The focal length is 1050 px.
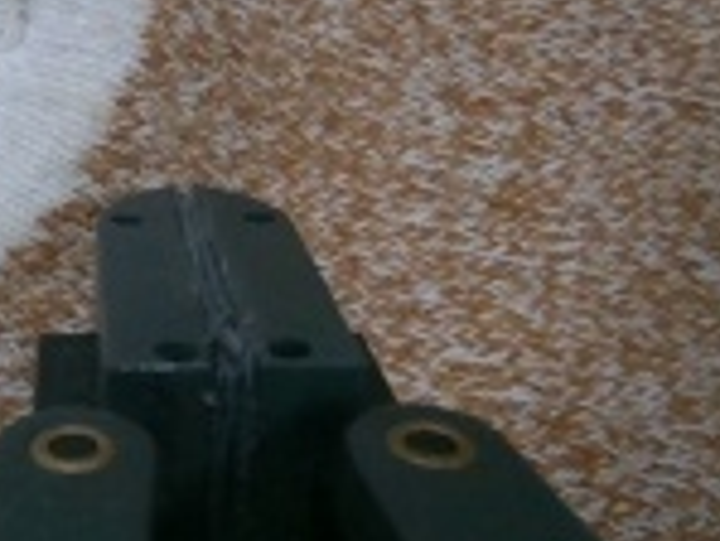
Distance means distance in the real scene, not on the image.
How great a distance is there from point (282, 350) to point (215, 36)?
57 mm

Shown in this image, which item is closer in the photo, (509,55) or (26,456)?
(26,456)

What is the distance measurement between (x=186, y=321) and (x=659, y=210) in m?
0.064

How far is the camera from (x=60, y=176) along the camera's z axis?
0.104 metres

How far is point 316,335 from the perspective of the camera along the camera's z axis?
0.250 ft

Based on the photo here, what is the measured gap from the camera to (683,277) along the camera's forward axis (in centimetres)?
11.8

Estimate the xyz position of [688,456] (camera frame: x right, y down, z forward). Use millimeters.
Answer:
(30, 17, 110)

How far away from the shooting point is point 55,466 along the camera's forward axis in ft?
0.204

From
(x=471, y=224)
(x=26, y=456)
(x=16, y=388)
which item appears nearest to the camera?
(x=26, y=456)

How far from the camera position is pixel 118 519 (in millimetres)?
58

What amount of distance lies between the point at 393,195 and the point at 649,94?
0.120ft

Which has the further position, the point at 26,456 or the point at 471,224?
the point at 471,224

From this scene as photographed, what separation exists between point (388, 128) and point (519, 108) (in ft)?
0.052

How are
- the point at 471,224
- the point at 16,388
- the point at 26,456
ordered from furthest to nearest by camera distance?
the point at 471,224, the point at 16,388, the point at 26,456

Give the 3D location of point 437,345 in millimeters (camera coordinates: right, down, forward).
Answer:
(7, 7, 108)

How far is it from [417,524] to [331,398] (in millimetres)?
13

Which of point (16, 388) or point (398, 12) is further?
point (398, 12)

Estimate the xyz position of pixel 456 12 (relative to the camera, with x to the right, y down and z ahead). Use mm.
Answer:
(11, -32, 135)

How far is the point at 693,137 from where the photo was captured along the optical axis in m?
0.130

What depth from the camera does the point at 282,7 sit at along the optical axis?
12.7cm

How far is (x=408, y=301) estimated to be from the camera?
10.9 cm

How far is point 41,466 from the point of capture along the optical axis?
62 millimetres
